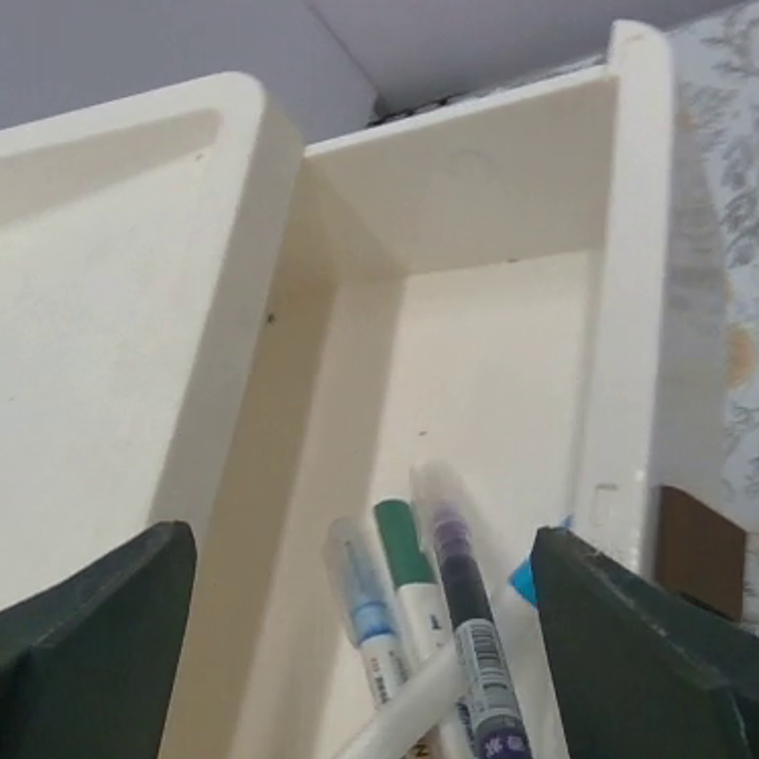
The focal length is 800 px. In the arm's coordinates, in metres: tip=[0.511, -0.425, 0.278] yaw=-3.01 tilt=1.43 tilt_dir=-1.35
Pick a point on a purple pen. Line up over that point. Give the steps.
Purple pen: at (450, 532)
Where the gripper would land: (497, 629)
Gap right in the image ≈ -0.020 m
Gap up in the image ≈ 0.037 m
Image right, in the arm's axes = (cos(yaw), sin(yaw)) = (cos(-3.01), sin(-3.01)) = (-0.991, -0.131)
Image up, in the arm's axes = (-sin(yaw), cos(yaw)) = (0.131, -0.991)
Move = gap right × image right + gap up × image up = -0.020 × (-0.991, -0.131) + 0.037 × (0.131, -0.991) = (0.025, -0.034) m
Goal = tip + move = (0.511, -0.425) + (0.025, -0.034) = (0.536, -0.459) m
Distance to move = √(0.025² + (-0.034)²) = 0.042 m
Already lined up (within 0.02 m)? 0.042 ≥ 0.02, so no
